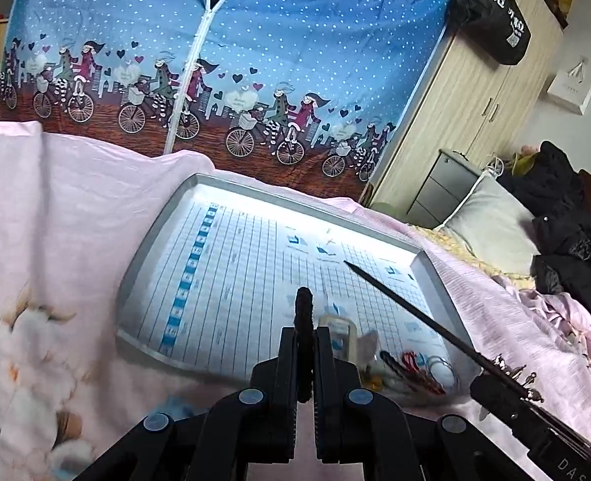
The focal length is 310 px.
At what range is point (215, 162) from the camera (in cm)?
96.6

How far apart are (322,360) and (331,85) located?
965mm

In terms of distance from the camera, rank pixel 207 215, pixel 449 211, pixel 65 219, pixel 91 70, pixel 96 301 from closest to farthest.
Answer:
pixel 96 301 → pixel 65 219 → pixel 207 215 → pixel 91 70 → pixel 449 211

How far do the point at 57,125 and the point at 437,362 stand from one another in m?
1.161

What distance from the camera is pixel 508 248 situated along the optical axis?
726mm

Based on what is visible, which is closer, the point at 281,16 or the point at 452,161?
the point at 281,16

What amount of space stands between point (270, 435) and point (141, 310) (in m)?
0.201

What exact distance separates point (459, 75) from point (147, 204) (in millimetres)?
1261

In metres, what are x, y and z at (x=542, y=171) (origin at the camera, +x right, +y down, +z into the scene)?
(0.976, -0.294, 0.900)

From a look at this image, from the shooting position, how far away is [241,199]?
1.274 ft

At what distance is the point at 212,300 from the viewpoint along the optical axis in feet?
0.852

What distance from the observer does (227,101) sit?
84.8 centimetres

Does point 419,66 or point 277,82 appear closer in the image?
point 277,82

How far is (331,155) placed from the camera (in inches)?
41.79

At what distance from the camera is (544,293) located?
0.600 meters

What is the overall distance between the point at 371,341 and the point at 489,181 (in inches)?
36.30

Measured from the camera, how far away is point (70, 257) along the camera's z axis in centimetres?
22.0

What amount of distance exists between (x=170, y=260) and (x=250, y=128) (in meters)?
0.744

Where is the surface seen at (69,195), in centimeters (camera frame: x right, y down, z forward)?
(-25.8, -5.5, 27.7)

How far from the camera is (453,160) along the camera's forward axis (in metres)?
1.135

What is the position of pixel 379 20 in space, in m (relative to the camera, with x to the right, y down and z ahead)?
(0.263, -0.718, 0.775)

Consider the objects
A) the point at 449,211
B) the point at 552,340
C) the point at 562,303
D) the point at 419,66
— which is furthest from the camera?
the point at 449,211

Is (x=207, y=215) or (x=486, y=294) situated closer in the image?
(x=207, y=215)
